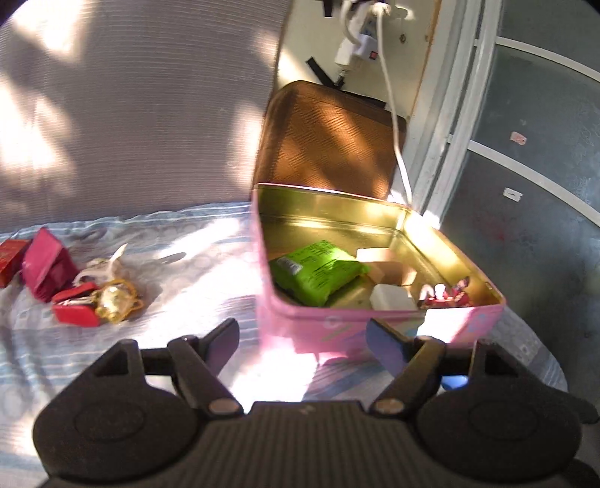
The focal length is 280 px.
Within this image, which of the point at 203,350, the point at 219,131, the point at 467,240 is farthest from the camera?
the point at 467,240

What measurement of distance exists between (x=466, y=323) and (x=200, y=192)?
16.57 inches

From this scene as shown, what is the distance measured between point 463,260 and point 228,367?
14.26 inches

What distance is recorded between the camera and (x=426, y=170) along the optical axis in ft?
2.047

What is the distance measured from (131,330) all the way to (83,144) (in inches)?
10.56

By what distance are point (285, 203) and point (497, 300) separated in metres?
0.374

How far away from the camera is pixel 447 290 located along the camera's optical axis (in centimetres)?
40.0

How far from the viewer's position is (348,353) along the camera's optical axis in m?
0.247

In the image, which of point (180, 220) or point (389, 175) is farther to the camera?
point (389, 175)

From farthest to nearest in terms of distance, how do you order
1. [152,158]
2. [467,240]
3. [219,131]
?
[467,240]
[219,131]
[152,158]

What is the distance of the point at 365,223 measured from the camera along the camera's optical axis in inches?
21.26

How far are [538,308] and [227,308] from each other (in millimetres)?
579

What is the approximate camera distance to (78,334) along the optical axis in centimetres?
19.5

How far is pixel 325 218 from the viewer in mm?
519

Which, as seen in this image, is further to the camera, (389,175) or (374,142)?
(389,175)

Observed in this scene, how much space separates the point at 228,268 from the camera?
347mm

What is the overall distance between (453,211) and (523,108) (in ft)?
0.976

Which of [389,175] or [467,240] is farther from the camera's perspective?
[389,175]

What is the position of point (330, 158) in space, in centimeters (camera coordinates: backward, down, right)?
(-50.2, -18.6, 4.6)

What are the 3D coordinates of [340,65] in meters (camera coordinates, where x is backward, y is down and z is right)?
(-0.399, -0.333, 0.060)

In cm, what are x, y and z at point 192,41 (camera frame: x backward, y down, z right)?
(-27.5, -29.7, -15.7)

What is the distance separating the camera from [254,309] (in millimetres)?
297

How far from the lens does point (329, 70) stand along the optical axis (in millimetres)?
414
